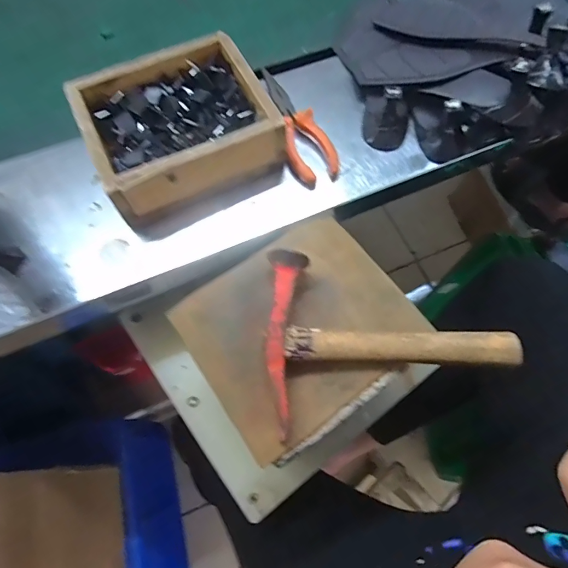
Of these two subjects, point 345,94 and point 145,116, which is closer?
point 145,116

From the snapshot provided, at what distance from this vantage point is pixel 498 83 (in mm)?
423

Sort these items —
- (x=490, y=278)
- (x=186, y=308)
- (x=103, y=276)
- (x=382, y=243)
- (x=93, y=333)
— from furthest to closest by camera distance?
(x=382, y=243) → (x=93, y=333) → (x=490, y=278) → (x=103, y=276) → (x=186, y=308)

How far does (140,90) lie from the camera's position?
1.423 ft

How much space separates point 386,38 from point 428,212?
0.897 meters

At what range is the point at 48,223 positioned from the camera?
42.5 cm

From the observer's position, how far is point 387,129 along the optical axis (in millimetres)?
449

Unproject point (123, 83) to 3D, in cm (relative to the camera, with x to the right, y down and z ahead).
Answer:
(-16.8, -21.0, 42.9)

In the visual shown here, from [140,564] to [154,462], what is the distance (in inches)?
8.36

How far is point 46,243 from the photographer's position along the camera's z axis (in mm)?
414

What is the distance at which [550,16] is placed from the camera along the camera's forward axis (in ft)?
1.534

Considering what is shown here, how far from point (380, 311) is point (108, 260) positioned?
268mm

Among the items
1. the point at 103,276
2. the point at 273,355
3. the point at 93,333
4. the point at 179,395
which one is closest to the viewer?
the point at 273,355

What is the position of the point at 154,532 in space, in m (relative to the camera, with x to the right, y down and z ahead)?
(-0.268, 0.513, 0.844)

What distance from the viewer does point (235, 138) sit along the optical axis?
387 millimetres

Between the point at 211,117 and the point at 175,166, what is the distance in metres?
0.096

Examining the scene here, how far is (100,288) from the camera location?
396 millimetres

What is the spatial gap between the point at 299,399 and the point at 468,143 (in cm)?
35.8

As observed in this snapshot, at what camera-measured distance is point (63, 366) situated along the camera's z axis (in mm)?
851

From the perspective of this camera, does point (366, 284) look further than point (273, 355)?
Yes

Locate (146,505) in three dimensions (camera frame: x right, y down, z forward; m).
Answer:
(-0.285, 0.458, 0.846)

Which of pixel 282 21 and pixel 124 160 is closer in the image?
pixel 124 160

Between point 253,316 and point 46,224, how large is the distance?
0.817 ft
